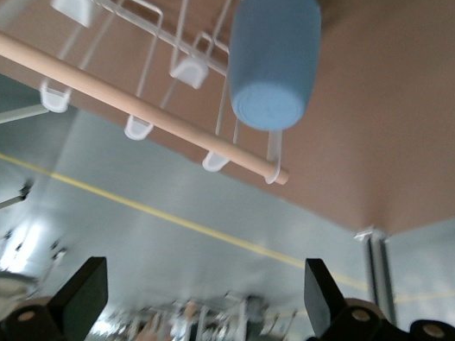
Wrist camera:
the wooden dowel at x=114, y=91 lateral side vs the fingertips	left
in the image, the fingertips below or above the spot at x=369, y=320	above
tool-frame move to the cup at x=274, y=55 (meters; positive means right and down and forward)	[+0.043, -0.115, +0.093]
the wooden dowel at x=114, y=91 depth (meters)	0.230
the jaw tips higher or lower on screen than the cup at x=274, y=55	lower
